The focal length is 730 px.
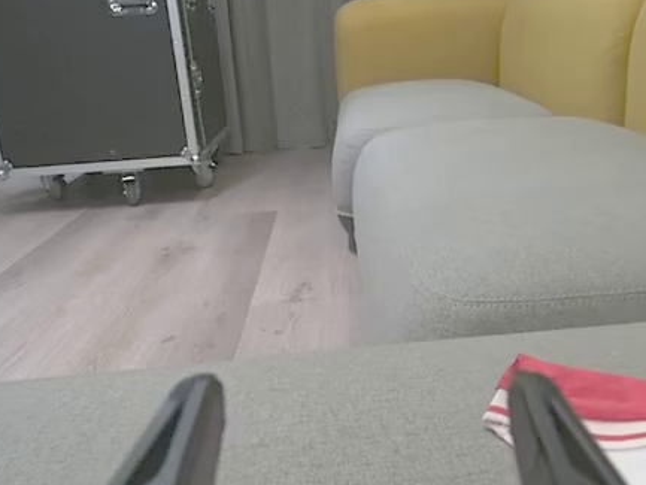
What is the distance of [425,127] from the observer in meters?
1.495

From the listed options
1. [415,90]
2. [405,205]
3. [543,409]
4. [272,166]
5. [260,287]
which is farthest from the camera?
[272,166]

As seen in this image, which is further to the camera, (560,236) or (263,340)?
(263,340)

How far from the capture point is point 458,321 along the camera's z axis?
65.0 centimetres

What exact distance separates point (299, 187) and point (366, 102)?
24.70 inches

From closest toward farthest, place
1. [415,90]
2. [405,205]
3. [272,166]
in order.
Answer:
[405,205], [415,90], [272,166]

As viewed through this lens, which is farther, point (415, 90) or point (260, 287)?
point (415, 90)

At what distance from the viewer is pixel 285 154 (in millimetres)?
3551

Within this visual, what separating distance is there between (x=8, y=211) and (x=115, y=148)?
1.581 ft

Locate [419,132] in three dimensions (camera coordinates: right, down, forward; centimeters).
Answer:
(19.2, -21.5, 146.9)

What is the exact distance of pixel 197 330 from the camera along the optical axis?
1511 mm

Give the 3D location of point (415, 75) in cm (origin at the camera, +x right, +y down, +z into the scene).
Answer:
(34.9, -61.9, 280.9)

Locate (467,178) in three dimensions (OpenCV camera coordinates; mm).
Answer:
(195, -85, 988)

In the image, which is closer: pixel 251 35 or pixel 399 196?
pixel 399 196

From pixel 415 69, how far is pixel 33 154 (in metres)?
1.406

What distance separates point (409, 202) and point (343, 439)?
0.664 m

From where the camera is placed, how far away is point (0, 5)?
252.0 centimetres

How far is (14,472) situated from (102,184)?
9.480 feet

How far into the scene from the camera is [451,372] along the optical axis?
0.411 meters

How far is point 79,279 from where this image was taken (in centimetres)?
189.4

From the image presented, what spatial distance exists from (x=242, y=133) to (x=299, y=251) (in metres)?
1.858

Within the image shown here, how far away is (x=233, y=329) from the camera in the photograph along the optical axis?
1494 mm

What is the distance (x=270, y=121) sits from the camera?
12.174ft
